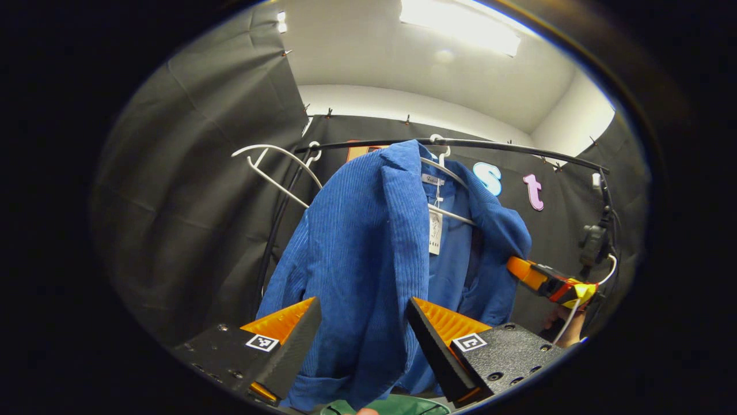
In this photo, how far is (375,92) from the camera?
1.682 meters

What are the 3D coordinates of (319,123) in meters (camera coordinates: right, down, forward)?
(-0.343, -0.700, 1.161)

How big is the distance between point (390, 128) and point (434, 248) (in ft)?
3.348

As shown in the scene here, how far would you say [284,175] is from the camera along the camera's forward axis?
3.058ft

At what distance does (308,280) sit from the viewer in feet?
0.582

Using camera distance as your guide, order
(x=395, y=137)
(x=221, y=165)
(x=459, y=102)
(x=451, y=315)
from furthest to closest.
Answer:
(x=459, y=102) → (x=395, y=137) → (x=221, y=165) → (x=451, y=315)

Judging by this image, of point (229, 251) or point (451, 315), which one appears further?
point (229, 251)

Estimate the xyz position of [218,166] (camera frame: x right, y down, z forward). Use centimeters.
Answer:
(-56.6, -18.4, 51.0)

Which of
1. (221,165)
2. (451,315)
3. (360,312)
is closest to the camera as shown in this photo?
(451,315)

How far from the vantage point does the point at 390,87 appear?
168.4cm

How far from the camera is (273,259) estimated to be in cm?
78.8

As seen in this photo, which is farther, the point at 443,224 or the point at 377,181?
the point at 443,224

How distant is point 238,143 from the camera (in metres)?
0.589

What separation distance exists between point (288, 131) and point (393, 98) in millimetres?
1370

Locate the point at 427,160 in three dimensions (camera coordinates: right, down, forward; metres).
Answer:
(0.112, -0.104, 0.321)

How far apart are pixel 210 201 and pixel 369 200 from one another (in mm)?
645

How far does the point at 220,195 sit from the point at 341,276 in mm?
662

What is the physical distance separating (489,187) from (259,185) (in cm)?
118.6

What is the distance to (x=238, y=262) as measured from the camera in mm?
621

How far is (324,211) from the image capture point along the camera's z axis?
0.195 m

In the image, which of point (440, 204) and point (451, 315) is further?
point (440, 204)

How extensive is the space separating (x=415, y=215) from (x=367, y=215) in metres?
0.060

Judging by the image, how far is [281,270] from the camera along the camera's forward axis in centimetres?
17.4
